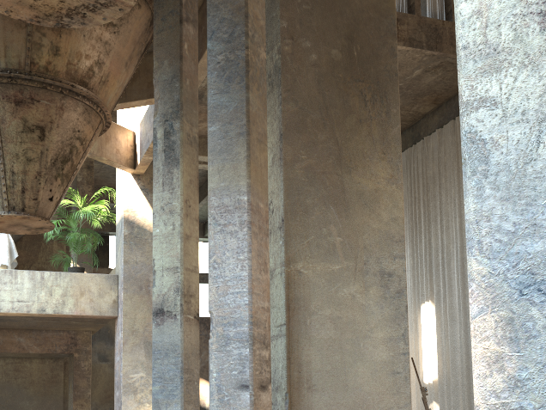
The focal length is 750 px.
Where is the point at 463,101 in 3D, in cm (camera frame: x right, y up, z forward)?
(62, 33, 256)

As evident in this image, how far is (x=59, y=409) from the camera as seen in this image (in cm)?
2670

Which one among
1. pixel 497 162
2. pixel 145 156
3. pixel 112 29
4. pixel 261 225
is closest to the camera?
pixel 497 162

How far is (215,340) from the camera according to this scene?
493 cm

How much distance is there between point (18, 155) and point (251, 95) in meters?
3.27

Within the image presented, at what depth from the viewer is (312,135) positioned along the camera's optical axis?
20.6ft

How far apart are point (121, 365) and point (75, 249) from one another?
99.4 inches

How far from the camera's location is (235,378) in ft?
15.8

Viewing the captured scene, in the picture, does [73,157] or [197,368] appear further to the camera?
[73,157]

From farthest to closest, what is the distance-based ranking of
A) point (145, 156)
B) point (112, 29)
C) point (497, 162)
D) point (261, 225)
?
point (145, 156) → point (112, 29) → point (261, 225) → point (497, 162)

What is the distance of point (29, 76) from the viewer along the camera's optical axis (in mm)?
7430

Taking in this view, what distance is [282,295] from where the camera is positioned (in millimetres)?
5872

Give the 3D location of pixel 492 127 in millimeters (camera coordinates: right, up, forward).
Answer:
(699, 240, 2497)

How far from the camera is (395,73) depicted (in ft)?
22.1

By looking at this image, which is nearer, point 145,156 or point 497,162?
point 497,162

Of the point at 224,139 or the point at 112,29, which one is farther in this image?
the point at 112,29

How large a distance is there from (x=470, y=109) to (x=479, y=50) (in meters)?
0.20

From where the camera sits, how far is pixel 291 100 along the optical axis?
6297 mm

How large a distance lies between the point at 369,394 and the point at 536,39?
12.8 ft

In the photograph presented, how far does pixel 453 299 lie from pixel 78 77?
41.2ft

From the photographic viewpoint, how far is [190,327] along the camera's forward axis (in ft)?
22.0

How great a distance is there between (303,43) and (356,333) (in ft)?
7.92

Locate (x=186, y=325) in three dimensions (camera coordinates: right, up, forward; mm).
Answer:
(-770, -1066, 6641)
